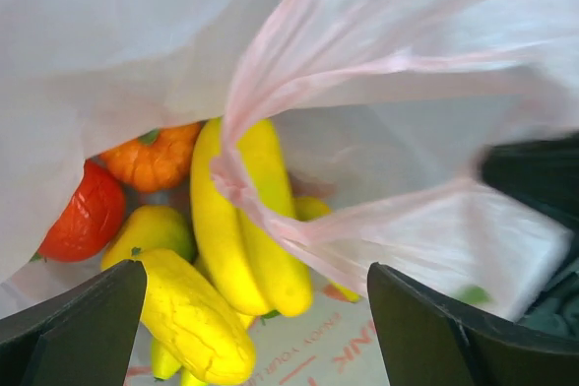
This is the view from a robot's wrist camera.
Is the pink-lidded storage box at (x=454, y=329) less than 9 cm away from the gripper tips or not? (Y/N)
pink-lidded storage box not found
Point to the green fruit.
(x=151, y=232)
Do you have the red fruit in sight? (Y/N)
Y
Is an orange fruit in the frame? (Y/N)
Y
